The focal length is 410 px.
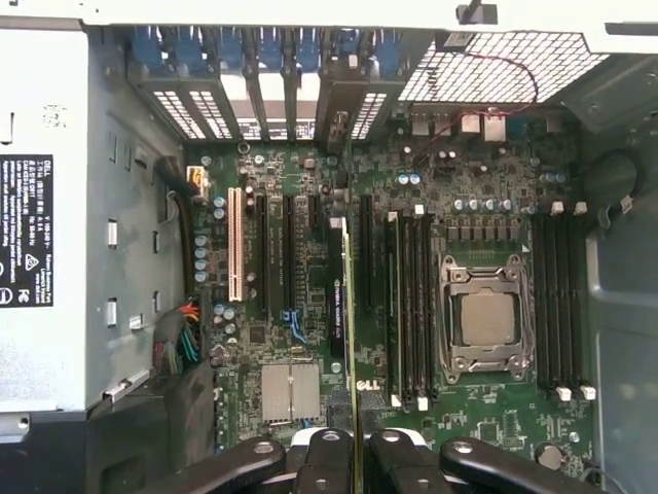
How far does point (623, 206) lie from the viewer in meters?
0.300

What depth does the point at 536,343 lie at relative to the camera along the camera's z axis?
1.091 feet

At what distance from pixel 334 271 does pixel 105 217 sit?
0.427 ft

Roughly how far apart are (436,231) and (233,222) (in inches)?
6.34

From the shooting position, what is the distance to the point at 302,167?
32.7 centimetres

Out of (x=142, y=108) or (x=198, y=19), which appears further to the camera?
(x=142, y=108)

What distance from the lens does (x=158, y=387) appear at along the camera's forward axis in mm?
213

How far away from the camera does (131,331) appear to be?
0.218 m

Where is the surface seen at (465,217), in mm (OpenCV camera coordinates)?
(113, -29, 333)

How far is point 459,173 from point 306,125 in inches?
5.25

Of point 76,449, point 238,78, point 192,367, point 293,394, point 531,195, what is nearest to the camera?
point 76,449

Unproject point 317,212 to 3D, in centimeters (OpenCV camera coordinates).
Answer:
(-0.8, -3.1, 31.8)

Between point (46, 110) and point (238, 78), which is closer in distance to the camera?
point (46, 110)

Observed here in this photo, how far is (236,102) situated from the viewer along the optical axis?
24.9 centimetres

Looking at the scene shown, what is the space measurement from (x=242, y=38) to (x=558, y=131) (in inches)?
10.05

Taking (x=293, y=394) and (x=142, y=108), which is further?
(x=293, y=394)

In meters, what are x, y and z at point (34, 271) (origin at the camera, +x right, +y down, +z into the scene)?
(-0.123, 0.008, 0.169)

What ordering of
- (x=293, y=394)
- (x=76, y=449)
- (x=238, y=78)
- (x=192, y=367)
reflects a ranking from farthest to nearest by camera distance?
(x=293, y=394), (x=192, y=367), (x=238, y=78), (x=76, y=449)

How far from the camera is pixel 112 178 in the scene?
198 mm

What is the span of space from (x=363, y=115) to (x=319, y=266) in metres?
0.119

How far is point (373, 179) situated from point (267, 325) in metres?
0.144

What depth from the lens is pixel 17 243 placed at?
0.169 meters

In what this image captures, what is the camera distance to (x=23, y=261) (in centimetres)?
16.9
